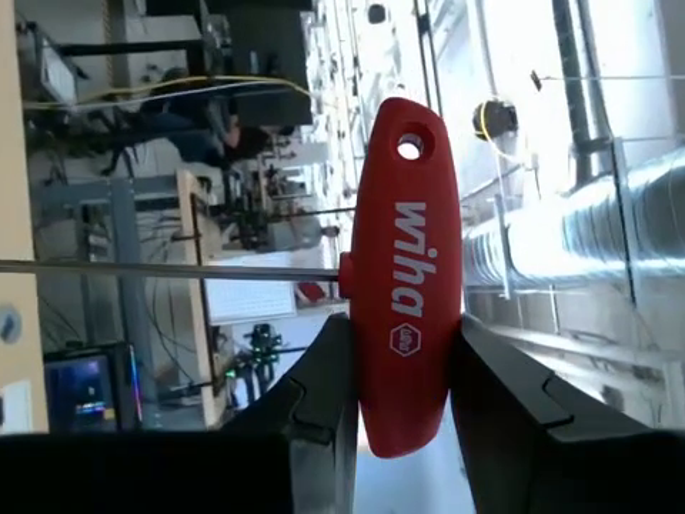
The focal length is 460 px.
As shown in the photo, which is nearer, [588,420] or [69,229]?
[588,420]

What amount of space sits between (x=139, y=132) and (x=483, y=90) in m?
2.460

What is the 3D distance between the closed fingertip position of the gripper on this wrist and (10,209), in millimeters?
1027

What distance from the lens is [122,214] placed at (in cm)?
221.4

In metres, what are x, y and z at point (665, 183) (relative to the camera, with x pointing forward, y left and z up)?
(1.687, -1.224, 0.278)

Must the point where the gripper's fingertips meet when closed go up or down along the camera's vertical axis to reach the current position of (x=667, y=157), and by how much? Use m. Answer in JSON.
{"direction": "up", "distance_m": 0.413}

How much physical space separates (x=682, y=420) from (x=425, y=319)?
2.447 meters

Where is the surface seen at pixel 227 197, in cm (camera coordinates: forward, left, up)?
(269.9, 65.9, 34.0)

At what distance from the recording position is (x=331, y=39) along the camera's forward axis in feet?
14.539

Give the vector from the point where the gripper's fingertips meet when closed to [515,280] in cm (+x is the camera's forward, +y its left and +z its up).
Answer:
(298.7, -116.7, -14.2)

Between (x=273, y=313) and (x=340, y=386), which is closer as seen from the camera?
(x=340, y=386)

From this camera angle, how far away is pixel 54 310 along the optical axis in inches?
97.07

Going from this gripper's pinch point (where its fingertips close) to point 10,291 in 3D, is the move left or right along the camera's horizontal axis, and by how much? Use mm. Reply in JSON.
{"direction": "left", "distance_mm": 622}

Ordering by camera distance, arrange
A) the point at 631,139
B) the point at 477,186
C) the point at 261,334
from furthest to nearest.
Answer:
the point at 477,186, the point at 261,334, the point at 631,139

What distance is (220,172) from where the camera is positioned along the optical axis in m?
2.722

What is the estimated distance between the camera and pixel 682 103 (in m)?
1.972

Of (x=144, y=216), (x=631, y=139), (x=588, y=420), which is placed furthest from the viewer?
(x=144, y=216)

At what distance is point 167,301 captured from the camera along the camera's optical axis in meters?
2.592

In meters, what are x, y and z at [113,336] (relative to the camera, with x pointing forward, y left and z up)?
(2.478, 1.207, -0.420)

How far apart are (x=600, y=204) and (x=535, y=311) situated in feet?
4.668

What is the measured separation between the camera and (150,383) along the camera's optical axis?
90.93 inches

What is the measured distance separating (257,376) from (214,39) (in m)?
1.875

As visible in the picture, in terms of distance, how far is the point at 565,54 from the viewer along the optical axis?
7.808 feet

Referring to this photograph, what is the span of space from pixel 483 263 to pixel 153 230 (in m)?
2.272

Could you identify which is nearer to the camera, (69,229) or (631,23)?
(631,23)

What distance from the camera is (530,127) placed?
3161 mm

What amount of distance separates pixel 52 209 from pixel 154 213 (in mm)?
495
